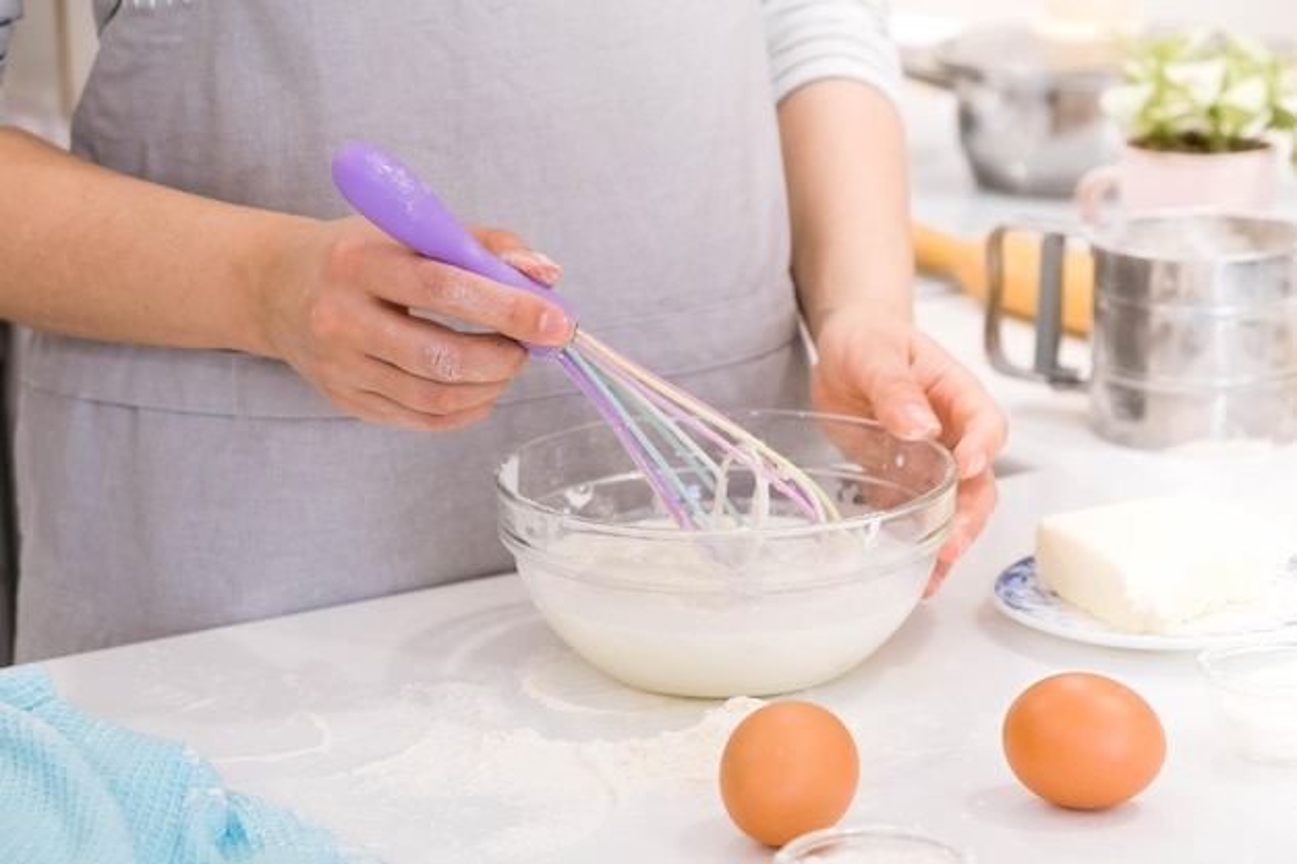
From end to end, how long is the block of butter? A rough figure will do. Around 0.1 meters long.
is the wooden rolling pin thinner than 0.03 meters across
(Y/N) N
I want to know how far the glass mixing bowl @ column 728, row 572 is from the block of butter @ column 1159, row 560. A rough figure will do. The distance is about 0.2 meters.
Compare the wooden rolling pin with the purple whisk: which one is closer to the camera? Should be the purple whisk.
